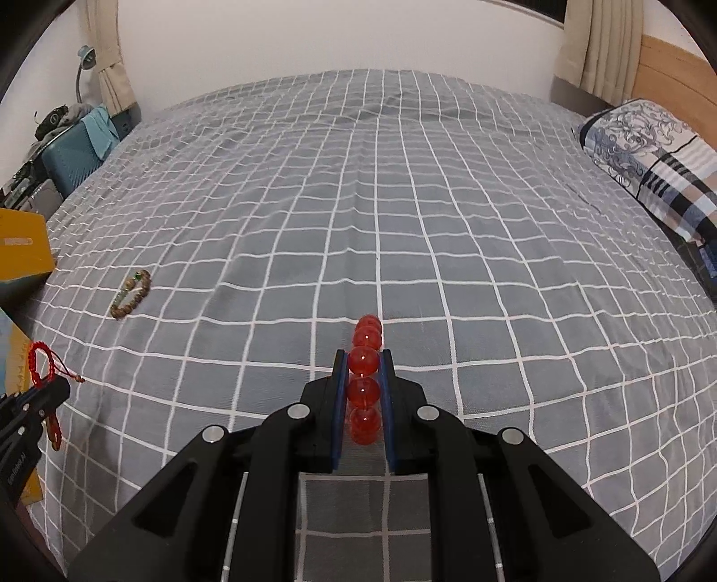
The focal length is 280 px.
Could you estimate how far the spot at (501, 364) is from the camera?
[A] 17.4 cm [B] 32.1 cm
[A]
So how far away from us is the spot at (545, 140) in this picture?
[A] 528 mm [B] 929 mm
[A]
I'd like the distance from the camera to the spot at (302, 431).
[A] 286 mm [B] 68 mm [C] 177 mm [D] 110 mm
[B]
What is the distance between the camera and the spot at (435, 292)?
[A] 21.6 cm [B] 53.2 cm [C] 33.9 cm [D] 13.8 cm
[A]
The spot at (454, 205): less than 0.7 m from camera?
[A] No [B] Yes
[B]
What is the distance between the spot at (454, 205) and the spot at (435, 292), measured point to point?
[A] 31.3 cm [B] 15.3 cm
[B]
